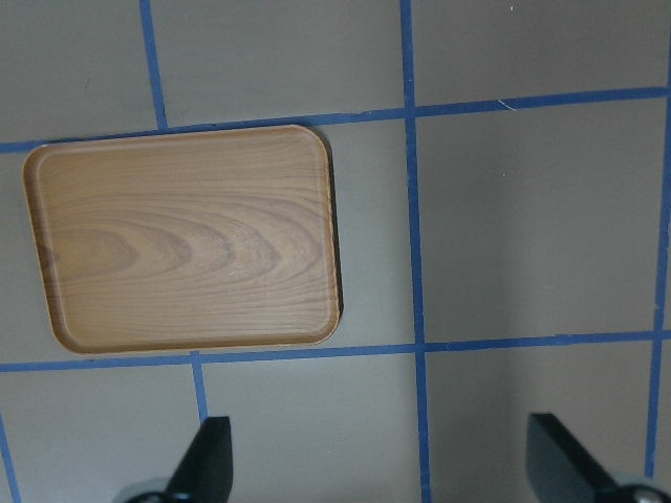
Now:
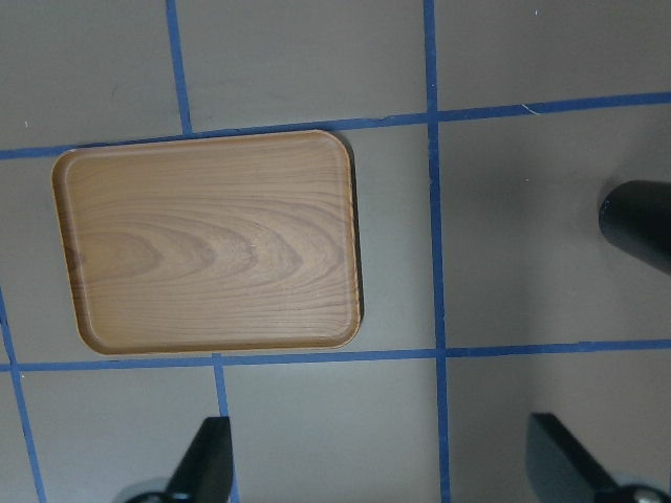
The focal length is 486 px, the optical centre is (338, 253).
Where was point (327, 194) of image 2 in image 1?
[305, 189]
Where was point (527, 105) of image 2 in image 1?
[503, 100]
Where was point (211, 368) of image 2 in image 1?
[189, 366]
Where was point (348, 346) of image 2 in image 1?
[328, 342]
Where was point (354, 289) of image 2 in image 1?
[333, 285]
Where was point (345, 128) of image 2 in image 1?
[322, 123]
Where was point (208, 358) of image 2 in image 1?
[186, 356]
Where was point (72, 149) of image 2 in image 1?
[44, 144]
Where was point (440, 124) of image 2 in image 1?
[418, 119]
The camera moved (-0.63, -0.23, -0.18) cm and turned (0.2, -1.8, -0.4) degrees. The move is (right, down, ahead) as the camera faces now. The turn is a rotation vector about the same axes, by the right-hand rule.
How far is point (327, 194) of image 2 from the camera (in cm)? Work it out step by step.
In image 1: (305, 189)
Lens distortion: small
Corrected for the turn = (305, 189) rotated by (-0.2, 1.8, 0.4) degrees = (321, 191)
Shift in x = 321 - 327 = -6 px, too small to triangulate
Estimated depth: about 49.0 cm
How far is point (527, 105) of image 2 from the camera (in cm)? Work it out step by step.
In image 1: (503, 100)
Lens distortion: small
Corrected for the turn = (503, 100) rotated by (-0.2, 1.8, 0.4) degrees = (521, 101)
Shift in x = 521 - 527 = -6 px, too small to triangulate
Estimated depth: about 45.8 cm
